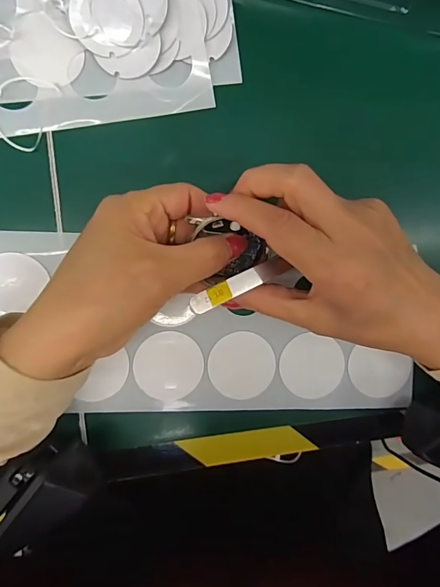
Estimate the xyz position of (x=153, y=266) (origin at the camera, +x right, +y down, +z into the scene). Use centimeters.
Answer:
(-3.0, -1.4, 19.3)

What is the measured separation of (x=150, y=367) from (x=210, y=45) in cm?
20.3

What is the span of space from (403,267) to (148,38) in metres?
0.197

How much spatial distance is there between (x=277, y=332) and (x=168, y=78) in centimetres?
17.4

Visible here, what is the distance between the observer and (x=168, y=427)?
0.284 m

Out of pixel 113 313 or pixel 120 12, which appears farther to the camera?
pixel 120 12

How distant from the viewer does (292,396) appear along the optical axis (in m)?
0.270

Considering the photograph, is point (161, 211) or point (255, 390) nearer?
point (161, 211)

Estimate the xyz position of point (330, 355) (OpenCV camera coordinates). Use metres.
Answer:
(0.074, 0.040, 0.268)

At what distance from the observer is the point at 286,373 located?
26.8 centimetres

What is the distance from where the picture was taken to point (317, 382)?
0.882ft

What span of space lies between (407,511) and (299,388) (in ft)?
0.728

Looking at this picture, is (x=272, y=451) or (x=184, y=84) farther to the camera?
(x=272, y=451)

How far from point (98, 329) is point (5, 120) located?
0.488ft

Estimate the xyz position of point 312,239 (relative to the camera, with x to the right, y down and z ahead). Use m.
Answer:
(0.044, -0.026, 0.186)

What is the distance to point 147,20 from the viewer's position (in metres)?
0.231

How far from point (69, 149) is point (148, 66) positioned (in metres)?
0.070

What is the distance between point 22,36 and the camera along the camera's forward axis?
237mm

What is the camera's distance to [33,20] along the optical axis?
0.767 feet

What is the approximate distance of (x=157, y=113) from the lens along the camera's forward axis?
250 millimetres

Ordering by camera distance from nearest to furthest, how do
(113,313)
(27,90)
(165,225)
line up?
(113,313)
(165,225)
(27,90)

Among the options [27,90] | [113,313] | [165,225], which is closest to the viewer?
[113,313]

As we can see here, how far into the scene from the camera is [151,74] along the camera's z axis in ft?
0.802
